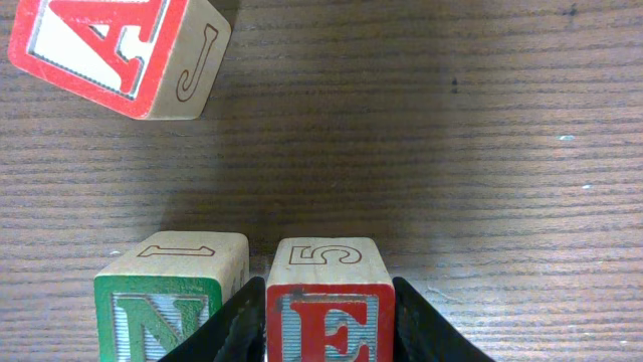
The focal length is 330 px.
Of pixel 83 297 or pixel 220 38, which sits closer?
pixel 220 38

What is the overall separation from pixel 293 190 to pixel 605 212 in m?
0.10

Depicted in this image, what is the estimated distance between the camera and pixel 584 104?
0.319 feet

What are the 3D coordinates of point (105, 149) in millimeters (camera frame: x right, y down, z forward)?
(-66, -10, 98)

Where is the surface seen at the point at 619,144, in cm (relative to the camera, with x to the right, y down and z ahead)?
(9.1, -1.1, 10.0)

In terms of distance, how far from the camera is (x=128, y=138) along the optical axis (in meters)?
0.10

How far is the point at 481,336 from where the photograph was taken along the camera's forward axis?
111 millimetres

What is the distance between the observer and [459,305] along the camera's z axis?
10.9 centimetres

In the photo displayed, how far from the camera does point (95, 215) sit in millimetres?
102

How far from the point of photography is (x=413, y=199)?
4.02 inches

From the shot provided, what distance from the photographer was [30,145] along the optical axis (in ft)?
0.32

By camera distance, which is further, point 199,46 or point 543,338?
point 543,338

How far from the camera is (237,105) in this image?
9.6cm

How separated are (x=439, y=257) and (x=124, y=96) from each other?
98mm

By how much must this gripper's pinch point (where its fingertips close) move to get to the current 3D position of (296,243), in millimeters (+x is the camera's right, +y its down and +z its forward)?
(-7, -15, 2)

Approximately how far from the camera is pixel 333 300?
0.240 ft

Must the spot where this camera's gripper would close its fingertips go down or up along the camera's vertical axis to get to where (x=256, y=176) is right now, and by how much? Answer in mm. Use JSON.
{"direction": "up", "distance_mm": 35}

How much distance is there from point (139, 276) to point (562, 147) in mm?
123

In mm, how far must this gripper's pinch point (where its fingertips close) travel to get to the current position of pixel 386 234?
28

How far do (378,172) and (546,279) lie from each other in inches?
2.67

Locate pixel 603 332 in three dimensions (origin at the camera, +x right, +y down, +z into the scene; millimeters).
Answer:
(96, 52, 112)

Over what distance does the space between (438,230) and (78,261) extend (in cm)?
11.7

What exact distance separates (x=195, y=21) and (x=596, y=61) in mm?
111

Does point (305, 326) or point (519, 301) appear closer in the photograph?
point (305, 326)

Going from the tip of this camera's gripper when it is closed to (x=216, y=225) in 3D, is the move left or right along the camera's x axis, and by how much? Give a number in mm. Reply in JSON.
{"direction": "left", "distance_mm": 33}
